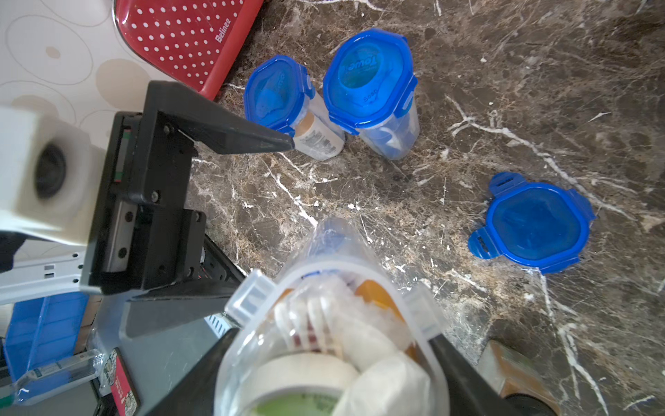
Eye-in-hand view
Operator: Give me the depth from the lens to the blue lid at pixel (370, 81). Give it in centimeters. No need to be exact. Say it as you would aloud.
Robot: Twenty-one centimetres
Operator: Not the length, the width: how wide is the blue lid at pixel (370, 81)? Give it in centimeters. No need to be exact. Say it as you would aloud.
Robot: Nine centimetres
